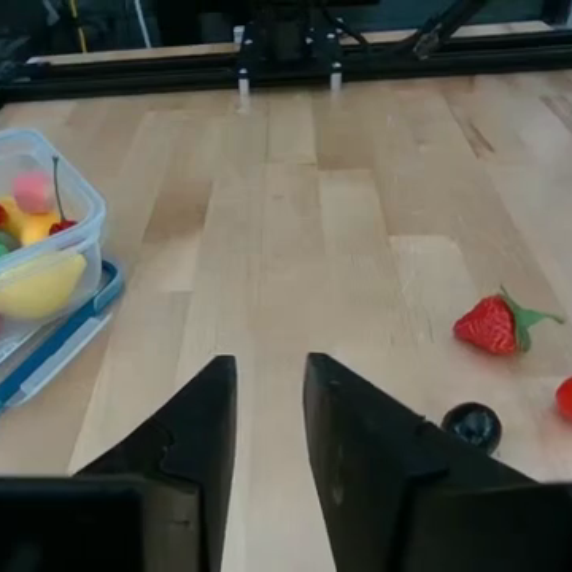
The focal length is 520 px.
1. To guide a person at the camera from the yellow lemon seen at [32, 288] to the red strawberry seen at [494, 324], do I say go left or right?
Right.
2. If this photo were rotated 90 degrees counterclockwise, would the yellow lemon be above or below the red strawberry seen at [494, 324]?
Below.
